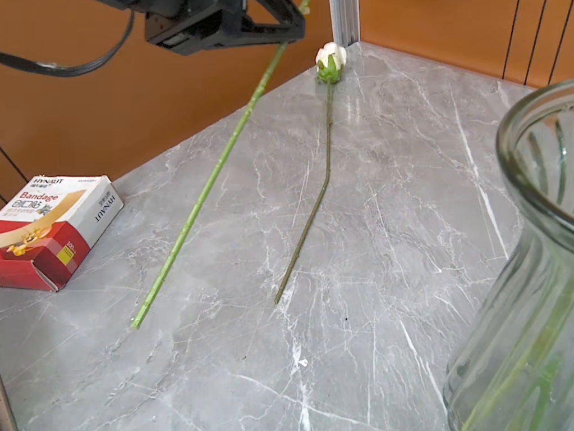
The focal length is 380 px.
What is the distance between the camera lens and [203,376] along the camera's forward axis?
33.0 cm

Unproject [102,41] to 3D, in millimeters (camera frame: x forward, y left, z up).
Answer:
(562, 244, 218)

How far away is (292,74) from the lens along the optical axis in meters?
0.781

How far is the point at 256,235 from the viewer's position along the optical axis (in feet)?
1.435

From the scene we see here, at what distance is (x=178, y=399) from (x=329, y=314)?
14.4cm

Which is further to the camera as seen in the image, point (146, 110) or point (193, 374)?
point (146, 110)

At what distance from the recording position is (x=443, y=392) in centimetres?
27.2

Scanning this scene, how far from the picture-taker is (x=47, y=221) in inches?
18.22

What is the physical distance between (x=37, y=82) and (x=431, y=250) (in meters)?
0.529

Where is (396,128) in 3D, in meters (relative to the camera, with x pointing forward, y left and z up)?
(0.532, -0.158, 0.115)

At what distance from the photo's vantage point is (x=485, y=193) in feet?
1.343

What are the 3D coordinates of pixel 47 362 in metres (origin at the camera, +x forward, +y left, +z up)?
(0.378, 0.221, -0.130)

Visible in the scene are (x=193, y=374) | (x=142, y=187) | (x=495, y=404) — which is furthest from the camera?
(x=142, y=187)

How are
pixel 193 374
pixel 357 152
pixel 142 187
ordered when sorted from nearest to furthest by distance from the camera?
pixel 193 374, pixel 357 152, pixel 142 187

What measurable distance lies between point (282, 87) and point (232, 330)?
45.6 centimetres

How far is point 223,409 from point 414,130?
407 mm

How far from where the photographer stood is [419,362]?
0.960ft

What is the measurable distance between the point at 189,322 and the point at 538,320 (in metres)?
0.306

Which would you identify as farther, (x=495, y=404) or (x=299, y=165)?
(x=299, y=165)

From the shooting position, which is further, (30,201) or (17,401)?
(30,201)

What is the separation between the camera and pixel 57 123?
0.571 meters

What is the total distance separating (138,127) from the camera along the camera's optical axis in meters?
0.637

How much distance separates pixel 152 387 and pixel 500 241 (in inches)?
13.80
